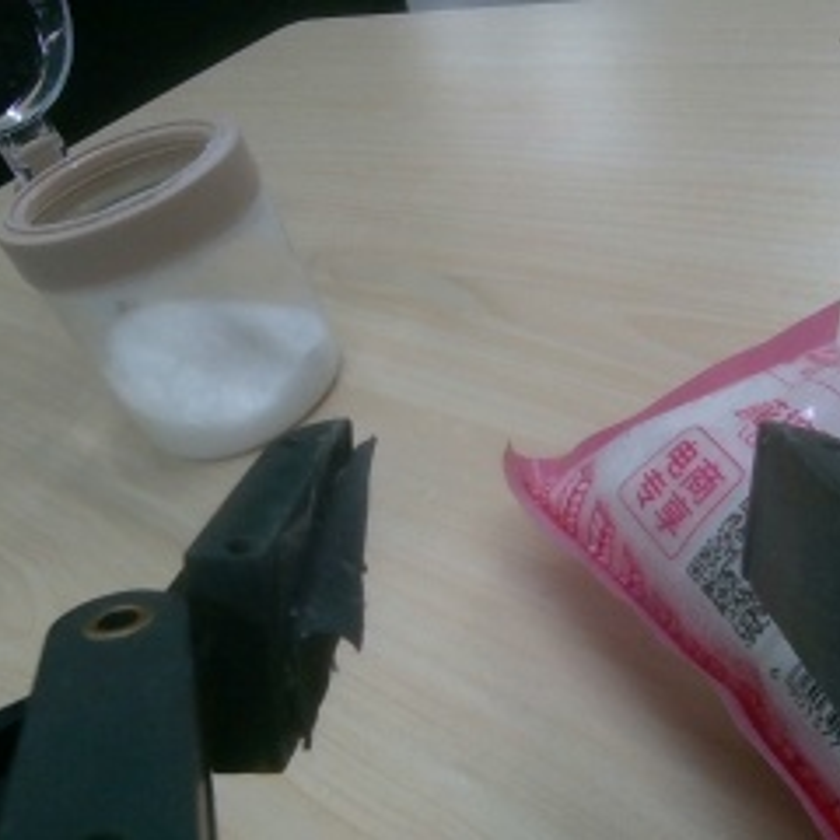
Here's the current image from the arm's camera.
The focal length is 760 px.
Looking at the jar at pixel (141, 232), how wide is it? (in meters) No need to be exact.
The real width of the jar at pixel (141, 232) is roughly 0.07 meters.
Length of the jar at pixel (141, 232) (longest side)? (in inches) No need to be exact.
At full length, the jar at pixel (141, 232) measures close to 4 inches.
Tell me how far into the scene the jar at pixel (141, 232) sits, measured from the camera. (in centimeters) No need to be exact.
From the lens, the jar at pixel (141, 232) is about 21 centimeters away.
